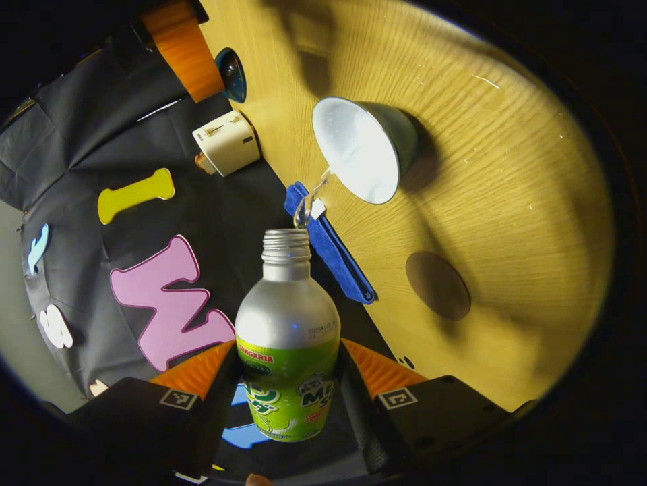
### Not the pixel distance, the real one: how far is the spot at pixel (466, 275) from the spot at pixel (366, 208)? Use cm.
approx. 16.5 cm

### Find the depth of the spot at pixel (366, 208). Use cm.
approx. 28.8 cm

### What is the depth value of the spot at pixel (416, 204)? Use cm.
approx. 18.8 cm

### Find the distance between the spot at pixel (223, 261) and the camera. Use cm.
approx. 52.1 cm

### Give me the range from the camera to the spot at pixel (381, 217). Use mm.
approx. 264 mm

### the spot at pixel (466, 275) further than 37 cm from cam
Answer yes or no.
no

